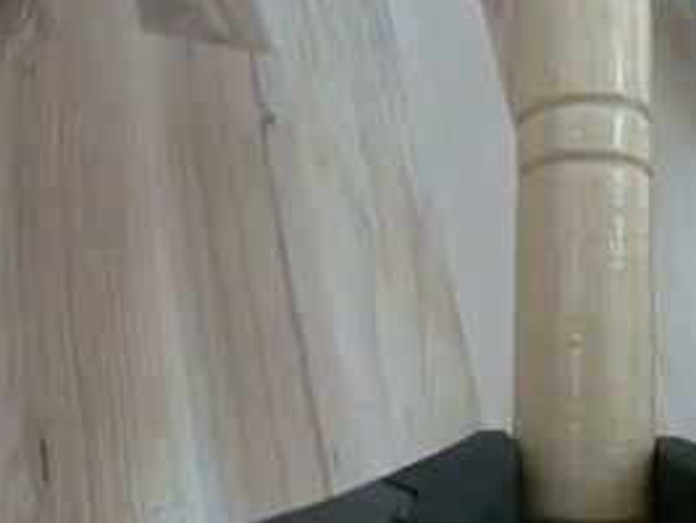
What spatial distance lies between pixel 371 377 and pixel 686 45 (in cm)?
25.4

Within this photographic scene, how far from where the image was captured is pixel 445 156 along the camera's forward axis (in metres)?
0.297

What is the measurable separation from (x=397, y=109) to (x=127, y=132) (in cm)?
9.1

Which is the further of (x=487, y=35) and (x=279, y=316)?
(x=487, y=35)

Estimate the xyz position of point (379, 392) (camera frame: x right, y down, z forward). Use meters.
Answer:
(0.010, 0.038, 0.246)

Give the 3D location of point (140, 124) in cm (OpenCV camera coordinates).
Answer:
(-5.5, -3.7, 25.2)

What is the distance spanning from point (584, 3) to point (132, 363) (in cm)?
15.4

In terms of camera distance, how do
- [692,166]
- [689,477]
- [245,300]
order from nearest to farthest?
[689,477] < [245,300] < [692,166]

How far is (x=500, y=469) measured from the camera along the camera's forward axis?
7.9 centimetres

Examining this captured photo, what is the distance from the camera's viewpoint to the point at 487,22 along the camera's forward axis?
33.8 cm

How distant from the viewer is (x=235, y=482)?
0.219m

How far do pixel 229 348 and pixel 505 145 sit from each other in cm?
13.5

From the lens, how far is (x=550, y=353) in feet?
0.306

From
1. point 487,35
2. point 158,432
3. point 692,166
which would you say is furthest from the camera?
point 692,166

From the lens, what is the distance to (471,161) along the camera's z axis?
30.2cm

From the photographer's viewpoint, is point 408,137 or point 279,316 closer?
point 279,316

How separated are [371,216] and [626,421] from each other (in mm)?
187

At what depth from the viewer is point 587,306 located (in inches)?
3.66

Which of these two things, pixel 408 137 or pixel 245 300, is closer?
pixel 245 300

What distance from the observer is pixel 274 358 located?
0.780 ft

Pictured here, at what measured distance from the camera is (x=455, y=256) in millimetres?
280

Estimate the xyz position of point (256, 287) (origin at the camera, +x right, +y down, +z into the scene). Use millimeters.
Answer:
(-24, 8, 245)

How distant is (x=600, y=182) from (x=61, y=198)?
0.169 meters
